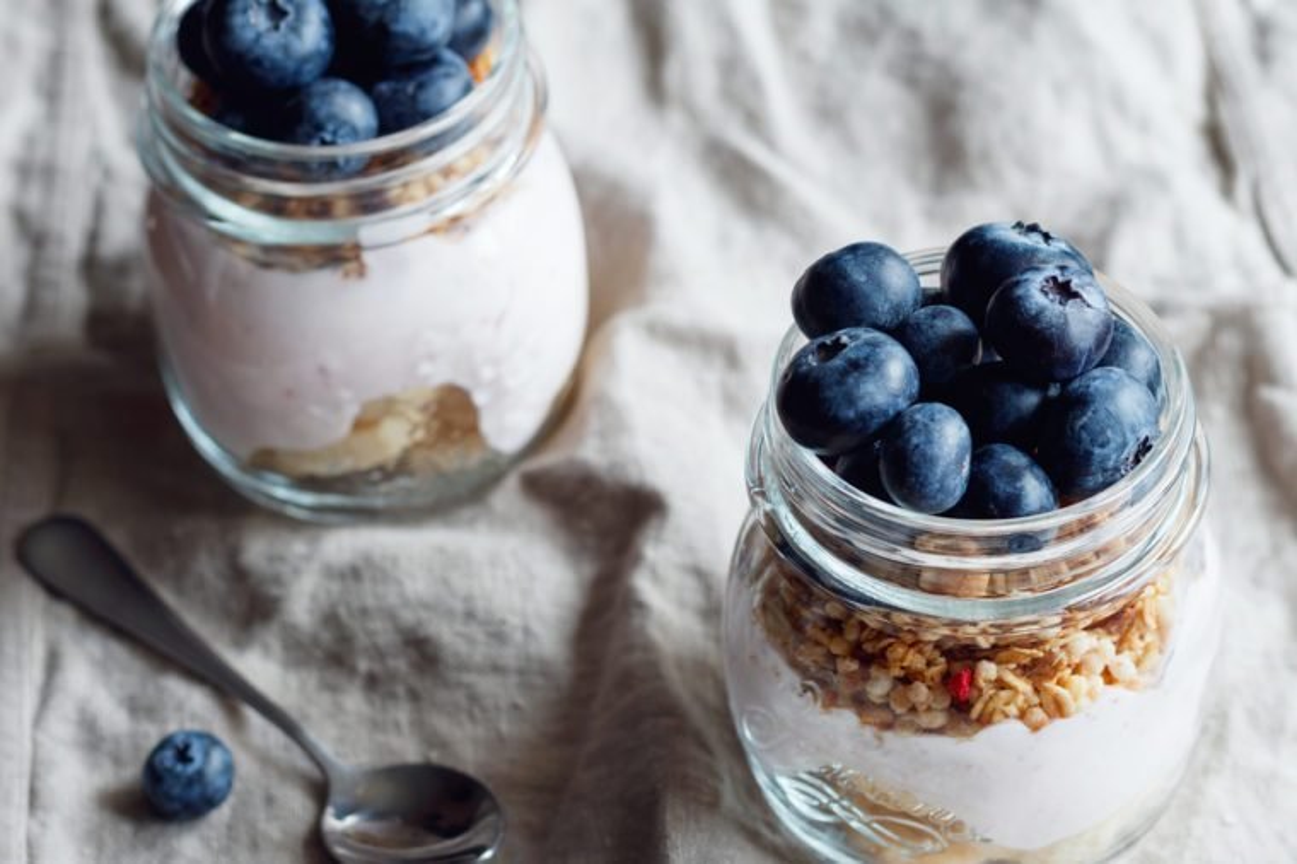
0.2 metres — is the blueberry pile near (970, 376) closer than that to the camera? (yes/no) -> no
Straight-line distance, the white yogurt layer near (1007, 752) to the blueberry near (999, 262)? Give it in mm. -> It's about 69 millimetres.
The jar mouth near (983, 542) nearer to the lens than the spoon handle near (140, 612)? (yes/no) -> yes
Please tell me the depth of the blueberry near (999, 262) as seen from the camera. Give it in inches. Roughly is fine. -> Depth: 15 inches.
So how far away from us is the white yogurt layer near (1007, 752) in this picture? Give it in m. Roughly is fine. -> About 0.38 metres.
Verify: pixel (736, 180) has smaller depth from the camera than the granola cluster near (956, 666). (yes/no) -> no
